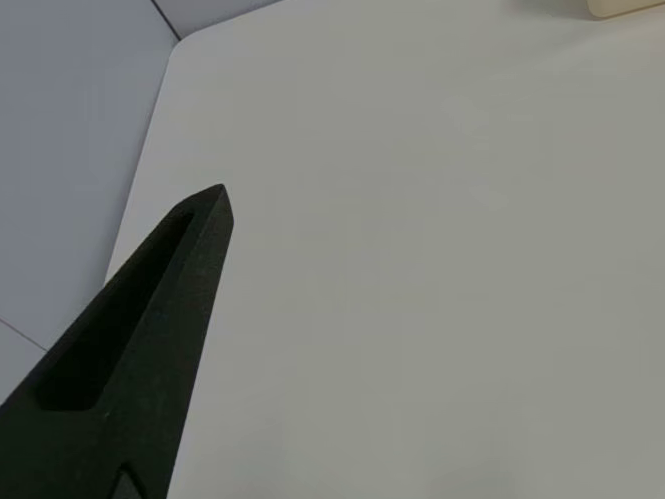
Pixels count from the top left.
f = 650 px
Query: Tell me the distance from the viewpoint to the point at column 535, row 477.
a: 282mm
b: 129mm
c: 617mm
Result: a: 282mm
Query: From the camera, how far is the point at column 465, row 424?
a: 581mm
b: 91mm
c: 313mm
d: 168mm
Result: c: 313mm
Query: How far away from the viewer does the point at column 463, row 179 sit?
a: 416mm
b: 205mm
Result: a: 416mm
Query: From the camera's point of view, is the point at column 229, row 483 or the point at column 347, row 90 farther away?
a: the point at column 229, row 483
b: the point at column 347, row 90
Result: b: the point at column 347, row 90
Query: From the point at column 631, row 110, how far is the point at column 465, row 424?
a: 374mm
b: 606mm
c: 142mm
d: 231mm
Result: d: 231mm
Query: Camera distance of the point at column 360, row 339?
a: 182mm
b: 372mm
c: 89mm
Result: b: 372mm
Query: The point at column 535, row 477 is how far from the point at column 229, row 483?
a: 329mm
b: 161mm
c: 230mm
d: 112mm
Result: b: 161mm
